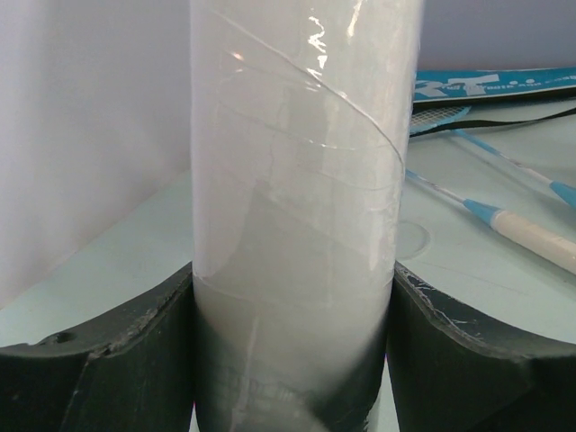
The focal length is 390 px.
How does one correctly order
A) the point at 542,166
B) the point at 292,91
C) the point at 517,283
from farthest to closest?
the point at 542,166
the point at 517,283
the point at 292,91

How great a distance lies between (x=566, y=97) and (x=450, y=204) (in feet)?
0.954

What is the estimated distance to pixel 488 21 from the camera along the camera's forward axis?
26.49 inches

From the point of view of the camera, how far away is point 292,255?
0.284 ft

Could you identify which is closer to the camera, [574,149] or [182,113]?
[574,149]

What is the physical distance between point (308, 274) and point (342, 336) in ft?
0.065

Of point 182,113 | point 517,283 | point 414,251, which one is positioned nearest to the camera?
point 517,283

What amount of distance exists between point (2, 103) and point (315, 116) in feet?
2.052

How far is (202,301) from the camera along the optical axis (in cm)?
10.2

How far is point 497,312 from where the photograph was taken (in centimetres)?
34.3

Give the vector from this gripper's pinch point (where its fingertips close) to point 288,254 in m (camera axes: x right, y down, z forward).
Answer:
(-0.003, -0.010, -0.063)

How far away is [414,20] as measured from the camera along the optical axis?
86 mm

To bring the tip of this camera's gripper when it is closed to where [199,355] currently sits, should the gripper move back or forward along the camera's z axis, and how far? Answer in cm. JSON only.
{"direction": "back", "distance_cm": 3.9}

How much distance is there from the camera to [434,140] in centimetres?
58.7

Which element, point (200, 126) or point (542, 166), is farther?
point (542, 166)

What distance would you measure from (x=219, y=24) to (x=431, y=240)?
0.400 meters

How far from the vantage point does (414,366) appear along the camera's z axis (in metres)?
0.098

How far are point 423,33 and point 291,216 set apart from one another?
0.808 meters

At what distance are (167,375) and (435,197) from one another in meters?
0.454

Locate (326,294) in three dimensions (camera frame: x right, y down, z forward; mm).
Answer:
(9, 18, 90)

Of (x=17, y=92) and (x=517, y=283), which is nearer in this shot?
(x=517, y=283)

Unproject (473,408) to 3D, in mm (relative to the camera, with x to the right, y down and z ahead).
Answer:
(32, 33, 64)

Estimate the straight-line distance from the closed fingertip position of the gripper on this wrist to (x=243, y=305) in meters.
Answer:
0.059

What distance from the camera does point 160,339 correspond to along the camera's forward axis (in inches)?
3.54

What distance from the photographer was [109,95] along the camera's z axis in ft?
2.119

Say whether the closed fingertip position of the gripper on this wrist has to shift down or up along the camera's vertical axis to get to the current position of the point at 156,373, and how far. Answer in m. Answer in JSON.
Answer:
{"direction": "down", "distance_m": 0.017}

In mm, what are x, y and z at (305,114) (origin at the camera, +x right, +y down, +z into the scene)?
(4, -21, 80)
